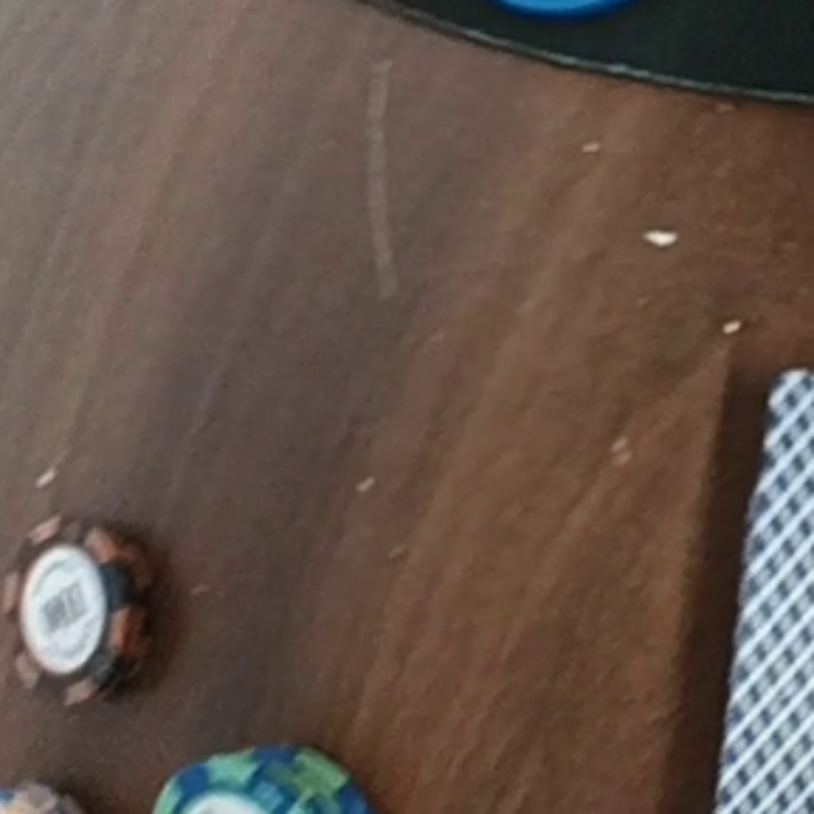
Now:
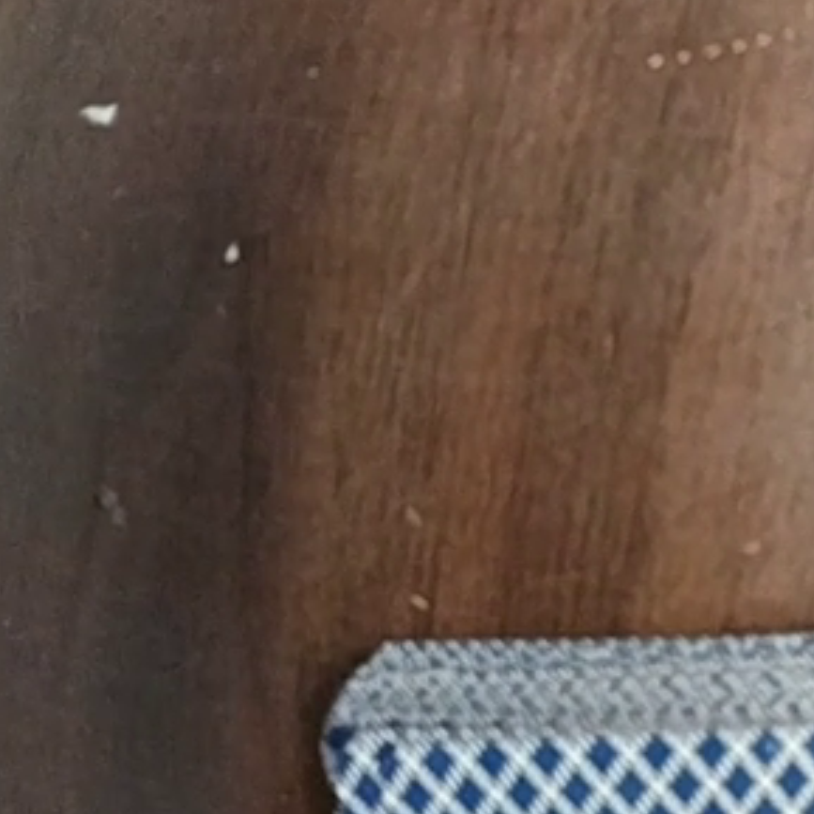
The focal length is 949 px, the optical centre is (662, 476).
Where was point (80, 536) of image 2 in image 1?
[591, 466]
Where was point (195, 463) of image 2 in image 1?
[684, 435]
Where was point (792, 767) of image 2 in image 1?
out of view
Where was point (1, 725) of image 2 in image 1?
[476, 582]
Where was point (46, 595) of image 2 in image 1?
[552, 499]
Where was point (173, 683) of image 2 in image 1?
[627, 564]
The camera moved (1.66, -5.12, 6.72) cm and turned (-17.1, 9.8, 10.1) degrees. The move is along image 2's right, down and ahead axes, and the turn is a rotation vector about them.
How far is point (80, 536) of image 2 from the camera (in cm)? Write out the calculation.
In image 1: (591, 466)
Lens distortion: too large to triangulate
Estimated depth: about 8.6 cm
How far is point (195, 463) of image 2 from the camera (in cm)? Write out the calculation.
In image 1: (684, 435)
Lens distortion: too large to triangulate
Estimated depth: about 8.4 cm
